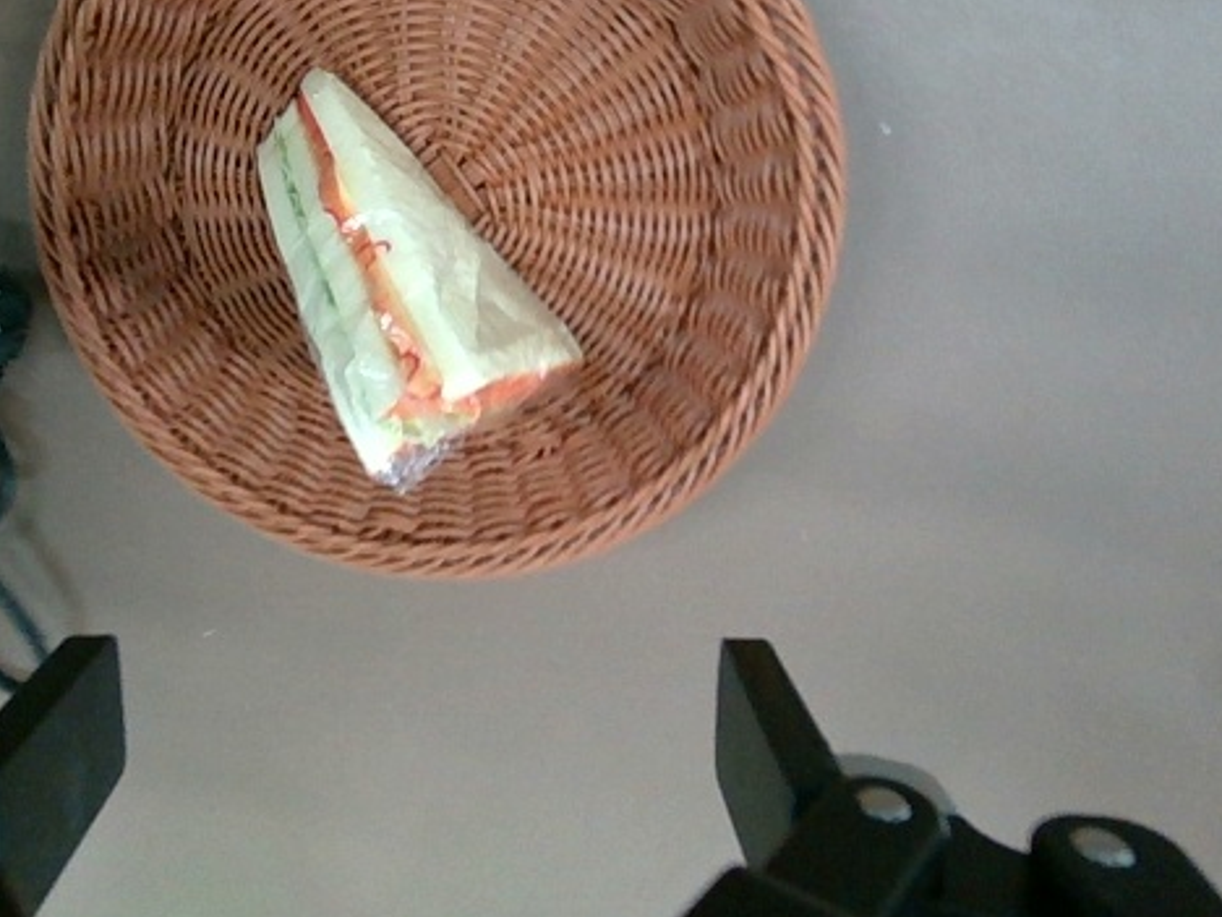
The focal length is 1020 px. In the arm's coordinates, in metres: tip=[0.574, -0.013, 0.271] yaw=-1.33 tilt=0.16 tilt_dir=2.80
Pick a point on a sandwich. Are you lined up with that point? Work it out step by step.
Sandwich: pixel (400, 288)
Going straight down, the gripper lands at: (518, 294)
Gap right in the picture ~ -0.034 m
Gap up in the picture ~ 0.014 m
Picture right, in the arm's axes = (cos(yaw), sin(yaw)) = (cos(-1.33), sin(-1.33)) = (0.238, -0.971)
Picture up, in the arm's axes = (-sin(yaw), cos(yaw)) = (0.971, 0.238)
Move = gap right * picture right + gap up * picture up = -0.034 * (0.238, -0.971) + 0.014 * (0.971, 0.238) = (0.006, 0.036) m
Goal = tip + move = (0.574, -0.013) + (0.006, 0.036) = (0.580, 0.023) m
Distance to move = sqrt(0.006**2 + 0.036**2) = 0.036 m
Lined up (within 0.02 m)? 0.036 >= 0.02, so no
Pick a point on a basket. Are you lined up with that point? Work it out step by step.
Basket: pixel (155, 3)
Going straight down, the gripper lands at: (518, 294)
Gap right in the picture ~ -0.133 m
Gap up in the picture ~ 0.104 m
Picture right, in the arm's axes = (cos(yaw), sin(yaw)) = (cos(-1.33), sin(-1.33)) = (0.238, -0.971)
Picture up, in the arm's axes = (-sin(yaw), cos(yaw)) = (0.971, 0.238)
Move = gap right * picture right + gap up * picture up = -0.133 * (0.238, -0.971) + 0.104 * (0.971, 0.238) = (0.069, 0.154) m
Goal = tip + move = (0.574, -0.013) + (0.069, 0.154) = (0.643, 0.141) m
Distance to move = sqrt(0.069**2 + 0.154**2) = 0.169 m
Lined up (within 0.02 m)? 0.169 >= 0.02, so no
